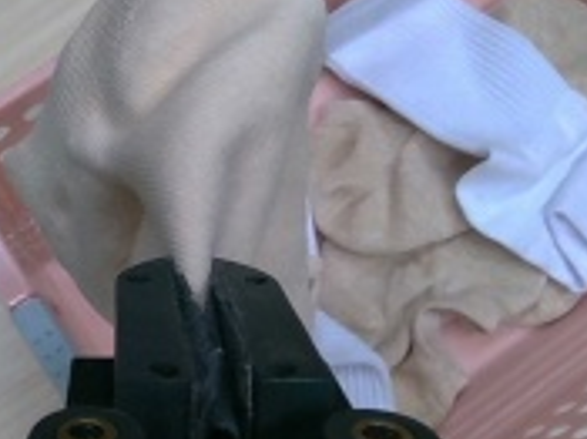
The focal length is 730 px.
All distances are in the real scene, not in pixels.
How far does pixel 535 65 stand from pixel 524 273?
0.090m

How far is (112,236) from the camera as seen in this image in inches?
6.12

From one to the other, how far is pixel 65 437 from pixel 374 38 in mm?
302

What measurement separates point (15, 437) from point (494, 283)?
0.673 ft

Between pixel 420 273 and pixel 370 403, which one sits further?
pixel 420 273

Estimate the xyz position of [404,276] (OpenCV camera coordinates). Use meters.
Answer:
(0.044, 0.024, 0.316)

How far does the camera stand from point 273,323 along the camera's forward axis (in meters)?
0.096

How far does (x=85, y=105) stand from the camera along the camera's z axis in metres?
0.136

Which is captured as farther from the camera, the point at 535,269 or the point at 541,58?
the point at 541,58

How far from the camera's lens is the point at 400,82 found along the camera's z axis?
336mm

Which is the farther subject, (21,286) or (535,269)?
(535,269)

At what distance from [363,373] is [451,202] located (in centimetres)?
7.9

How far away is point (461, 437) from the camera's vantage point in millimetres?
307

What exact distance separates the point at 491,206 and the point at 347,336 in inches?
3.10

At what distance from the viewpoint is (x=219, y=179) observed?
126 millimetres

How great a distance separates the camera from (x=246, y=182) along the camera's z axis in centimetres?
13.6

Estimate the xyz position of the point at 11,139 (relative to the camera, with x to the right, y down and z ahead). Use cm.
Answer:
(-10.1, -3.0, 25.3)

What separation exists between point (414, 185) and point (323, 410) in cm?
23.9

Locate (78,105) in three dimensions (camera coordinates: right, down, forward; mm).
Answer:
(-41, -22, 137)

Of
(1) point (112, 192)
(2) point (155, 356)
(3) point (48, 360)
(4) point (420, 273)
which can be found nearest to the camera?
(2) point (155, 356)

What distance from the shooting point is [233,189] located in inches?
5.28

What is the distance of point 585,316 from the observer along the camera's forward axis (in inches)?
13.12

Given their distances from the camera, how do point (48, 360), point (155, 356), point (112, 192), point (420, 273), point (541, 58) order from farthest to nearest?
point (541, 58) > point (420, 273) > point (48, 360) > point (112, 192) > point (155, 356)
